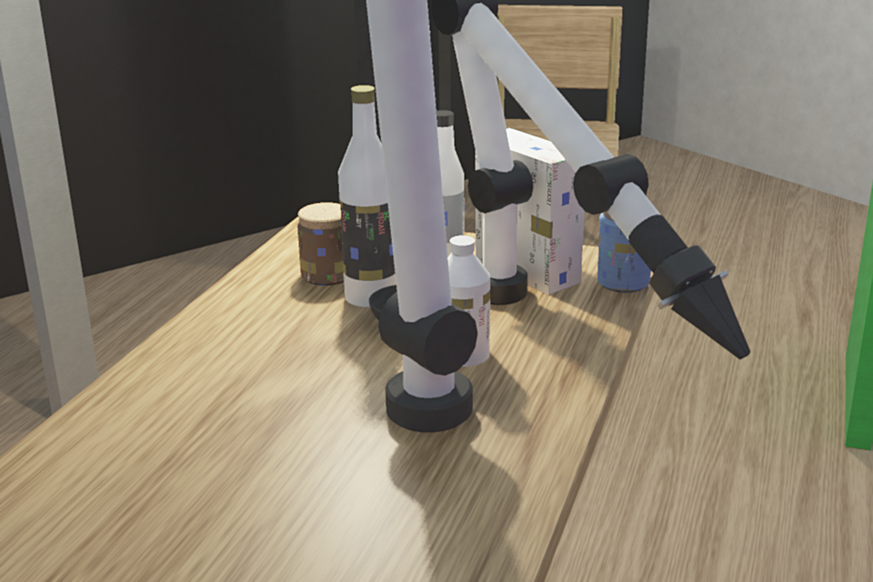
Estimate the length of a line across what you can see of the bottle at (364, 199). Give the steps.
Real span ≈ 28.8 cm
Opposite edges: (359, 86), (370, 294)
Span in the image = √((370 - 359)² + (294 - 86)²) = 208 px
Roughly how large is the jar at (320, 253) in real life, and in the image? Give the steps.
Real span ≈ 11.8 cm
Opposite edges: (317, 204), (322, 285)
Span in the image = √((322 - 317)² + (285 - 204)²) = 81 px
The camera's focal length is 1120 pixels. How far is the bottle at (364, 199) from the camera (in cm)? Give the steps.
Distance from the camera = focal length · real span / span in the image = 1120 · 28.8 / 208 = 155.1 cm
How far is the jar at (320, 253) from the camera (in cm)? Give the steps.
Distance from the camera = focal length · real span / span in the image = 1120 · 11.8 / 81 = 163.2 cm
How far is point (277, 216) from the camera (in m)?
4.233
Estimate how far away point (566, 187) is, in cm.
154.6
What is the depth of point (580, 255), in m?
1.610
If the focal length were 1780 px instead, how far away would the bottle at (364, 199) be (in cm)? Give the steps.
Distance from the camera = focal length · real span / span in the image = 1780 · 28.8 / 208 = 246.5 cm
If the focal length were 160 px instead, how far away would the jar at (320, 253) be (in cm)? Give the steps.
Distance from the camera = focal length · real span / span in the image = 160 · 11.8 / 81 = 23.3 cm
